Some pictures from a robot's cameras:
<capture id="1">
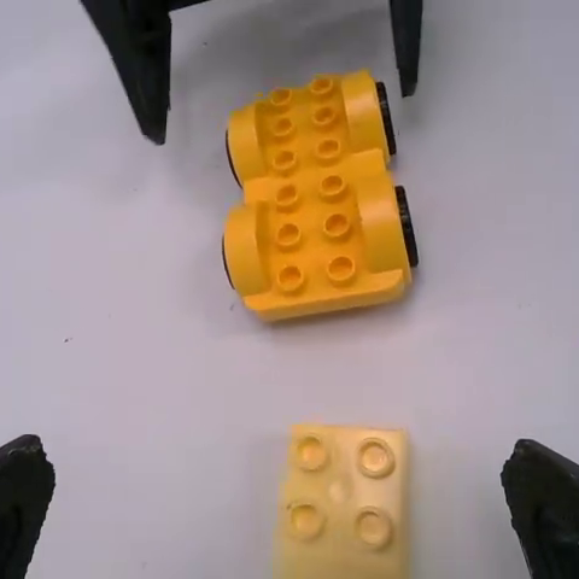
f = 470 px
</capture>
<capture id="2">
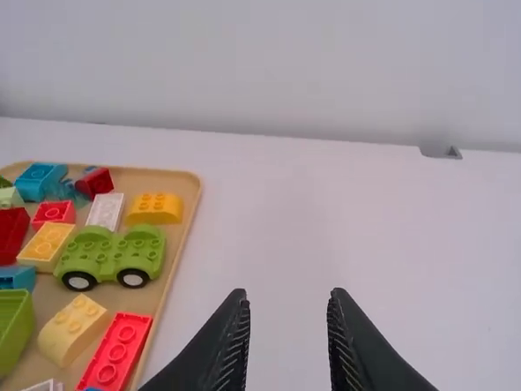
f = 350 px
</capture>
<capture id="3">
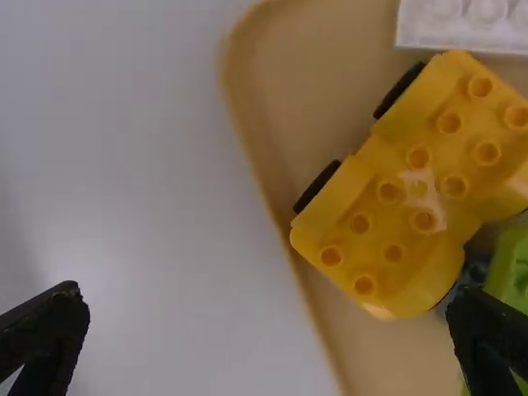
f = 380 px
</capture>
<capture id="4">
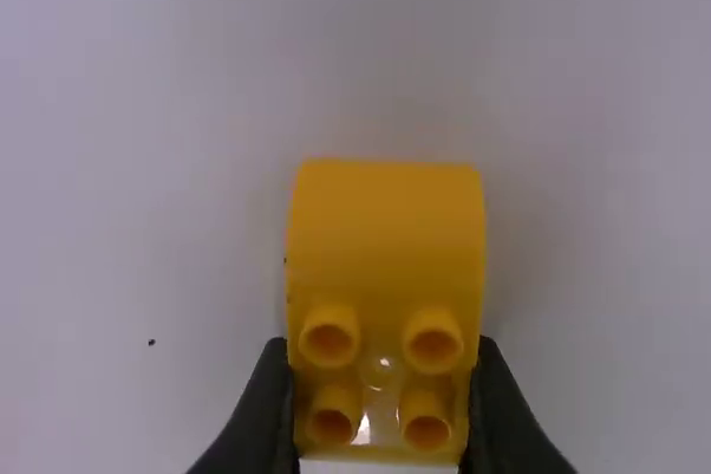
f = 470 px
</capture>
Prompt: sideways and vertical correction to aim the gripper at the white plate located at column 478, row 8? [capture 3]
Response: right by 8.3 cm and up by 6.5 cm

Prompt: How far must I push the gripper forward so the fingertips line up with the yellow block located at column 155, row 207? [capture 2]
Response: 26.8 cm

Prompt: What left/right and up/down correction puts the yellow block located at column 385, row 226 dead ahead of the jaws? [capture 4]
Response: right by 0.0 cm and up by 3.9 cm

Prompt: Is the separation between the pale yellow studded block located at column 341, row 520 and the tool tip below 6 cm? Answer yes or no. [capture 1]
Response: yes

